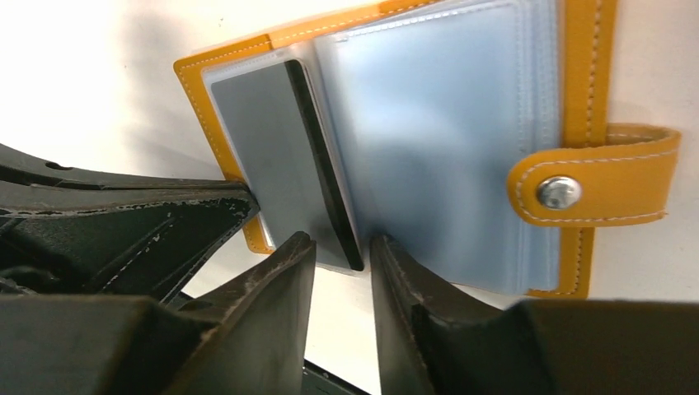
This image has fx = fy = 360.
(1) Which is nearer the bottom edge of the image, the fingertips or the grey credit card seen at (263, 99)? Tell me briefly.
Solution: The fingertips are closer to the bottom edge than the grey credit card seen at (263, 99).
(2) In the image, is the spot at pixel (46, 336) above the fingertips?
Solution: No.
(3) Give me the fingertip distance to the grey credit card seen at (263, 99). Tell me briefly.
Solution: 6.4 centimetres in a straight line.
